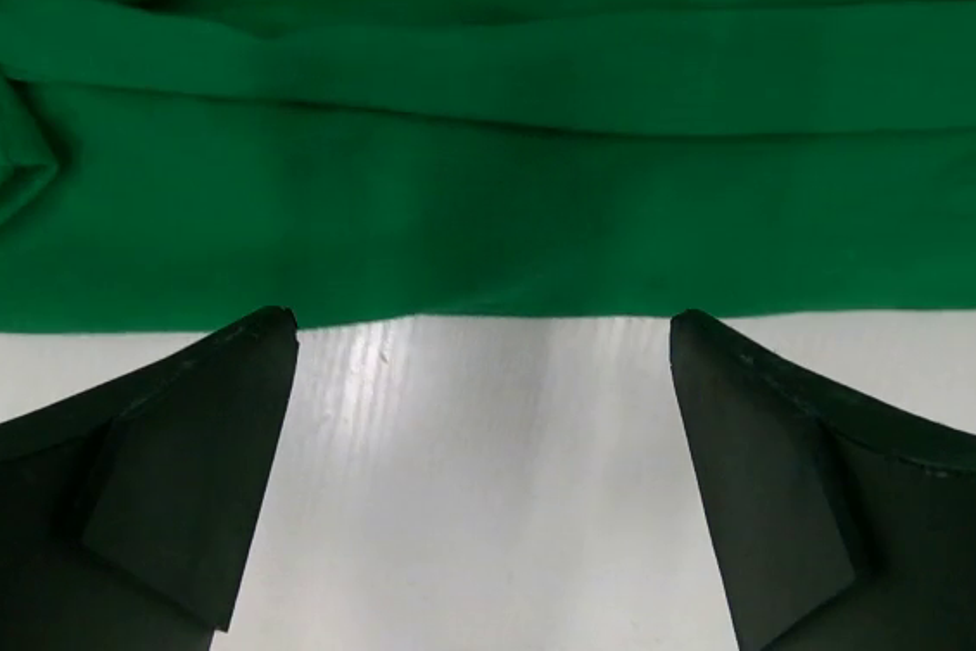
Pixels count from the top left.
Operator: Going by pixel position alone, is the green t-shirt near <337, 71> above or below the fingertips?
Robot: In the picture, the green t-shirt near <337, 71> is above the fingertips.
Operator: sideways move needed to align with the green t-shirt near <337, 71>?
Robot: 3.8 cm to the left, roughly.
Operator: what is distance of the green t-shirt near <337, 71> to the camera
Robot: The green t-shirt near <337, 71> sits about 17.5 cm away.
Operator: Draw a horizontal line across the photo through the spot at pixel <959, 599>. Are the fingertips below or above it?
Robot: The fingertips appear above the spot at pixel <959, 599> in the photo.
